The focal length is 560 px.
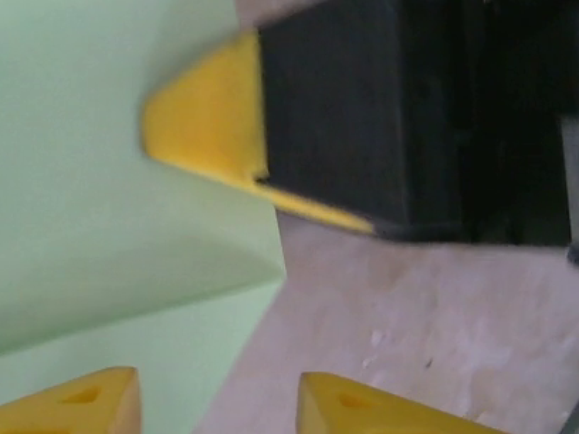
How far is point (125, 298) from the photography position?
0.161m

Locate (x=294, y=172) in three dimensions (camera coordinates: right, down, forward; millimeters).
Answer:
(1, -10, 123)

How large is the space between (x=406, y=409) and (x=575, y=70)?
0.223 feet

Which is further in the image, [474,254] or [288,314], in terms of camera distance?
[474,254]

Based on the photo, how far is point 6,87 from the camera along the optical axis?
5.36 inches

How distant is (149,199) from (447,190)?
0.087 metres

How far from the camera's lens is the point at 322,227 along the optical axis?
224mm

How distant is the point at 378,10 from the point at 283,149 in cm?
3.6

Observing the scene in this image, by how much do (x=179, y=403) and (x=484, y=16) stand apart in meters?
0.138

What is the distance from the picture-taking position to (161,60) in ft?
0.559

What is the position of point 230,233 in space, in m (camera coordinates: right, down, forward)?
(-0.020, 0.005, 0.190)

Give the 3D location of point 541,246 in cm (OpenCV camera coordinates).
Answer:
(4.8, 0.5, 11.5)

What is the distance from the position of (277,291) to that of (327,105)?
0.099 metres

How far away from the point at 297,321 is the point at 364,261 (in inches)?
1.79

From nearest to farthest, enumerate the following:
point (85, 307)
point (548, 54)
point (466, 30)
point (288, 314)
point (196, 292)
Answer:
point (548, 54) < point (466, 30) < point (85, 307) < point (196, 292) < point (288, 314)

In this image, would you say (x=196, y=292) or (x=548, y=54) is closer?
(x=548, y=54)

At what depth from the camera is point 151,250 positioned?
0.551ft

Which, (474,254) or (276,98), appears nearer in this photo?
(276,98)

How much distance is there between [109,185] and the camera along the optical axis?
158 millimetres

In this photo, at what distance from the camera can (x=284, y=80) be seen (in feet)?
0.403

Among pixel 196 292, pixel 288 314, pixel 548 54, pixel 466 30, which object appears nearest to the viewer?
pixel 548 54

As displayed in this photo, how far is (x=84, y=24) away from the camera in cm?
15.2

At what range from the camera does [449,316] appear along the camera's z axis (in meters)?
0.289
